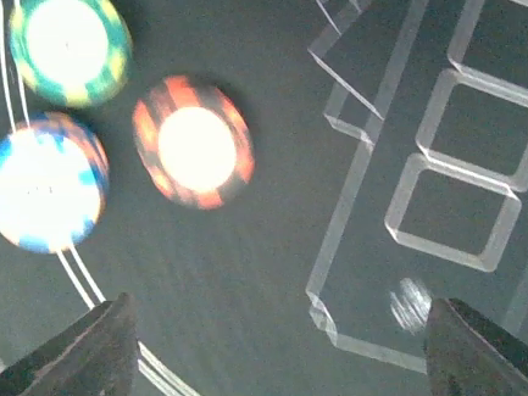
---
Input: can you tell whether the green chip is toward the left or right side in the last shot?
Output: left
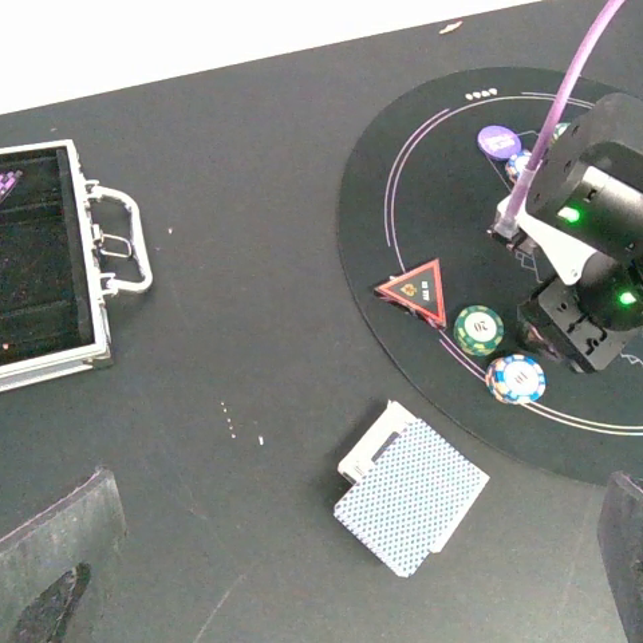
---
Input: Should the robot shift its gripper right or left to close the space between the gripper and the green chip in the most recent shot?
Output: right
